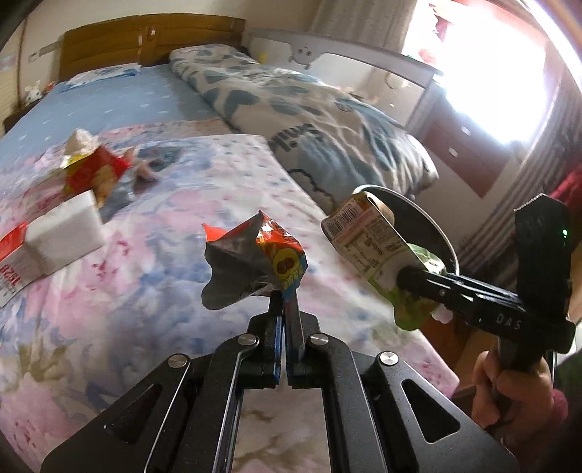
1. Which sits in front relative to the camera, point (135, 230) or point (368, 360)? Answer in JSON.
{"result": "point (368, 360)"}
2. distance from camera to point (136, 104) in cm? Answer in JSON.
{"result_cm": 62.5}
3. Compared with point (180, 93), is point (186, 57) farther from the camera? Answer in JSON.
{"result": true}
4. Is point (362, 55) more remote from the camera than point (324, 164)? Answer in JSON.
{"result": true}
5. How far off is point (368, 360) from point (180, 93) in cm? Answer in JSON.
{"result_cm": 112.1}
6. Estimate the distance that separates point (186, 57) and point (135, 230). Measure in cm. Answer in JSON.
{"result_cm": 180.7}
